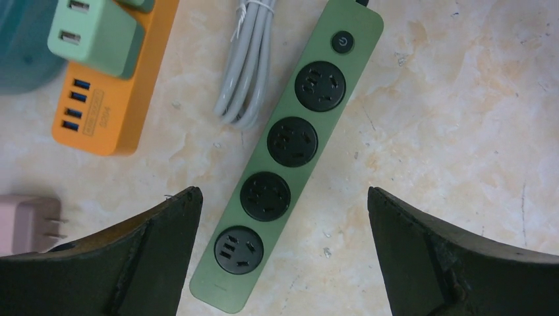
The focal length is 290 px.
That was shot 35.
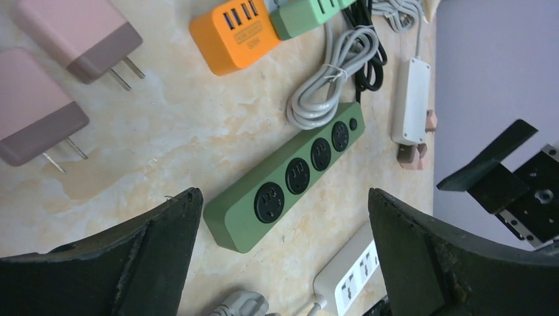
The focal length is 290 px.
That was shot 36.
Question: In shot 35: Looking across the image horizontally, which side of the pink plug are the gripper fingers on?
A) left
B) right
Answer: B

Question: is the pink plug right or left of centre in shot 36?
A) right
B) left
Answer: B

